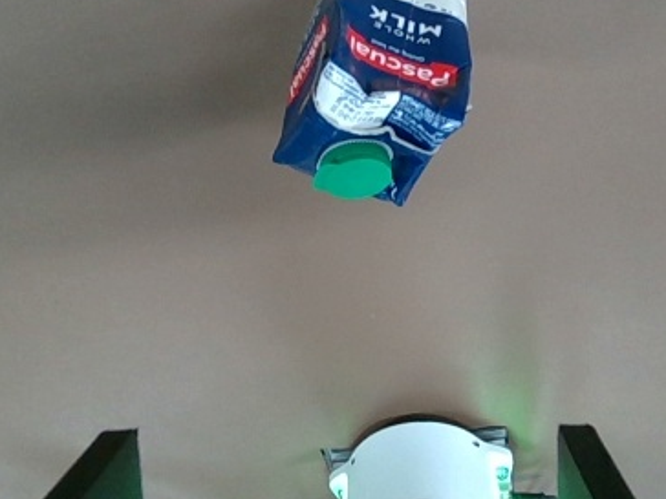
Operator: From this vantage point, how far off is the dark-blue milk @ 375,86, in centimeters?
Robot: Approximately 29.1 cm.
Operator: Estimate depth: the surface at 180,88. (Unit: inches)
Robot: That's 19.8 in.
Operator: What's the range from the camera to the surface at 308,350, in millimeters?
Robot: Its depth is about 657 mm.
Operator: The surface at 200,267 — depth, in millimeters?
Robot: It's about 603 mm away.
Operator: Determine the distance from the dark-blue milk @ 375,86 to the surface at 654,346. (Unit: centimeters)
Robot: About 47.0 cm.
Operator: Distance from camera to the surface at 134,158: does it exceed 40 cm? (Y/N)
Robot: Y
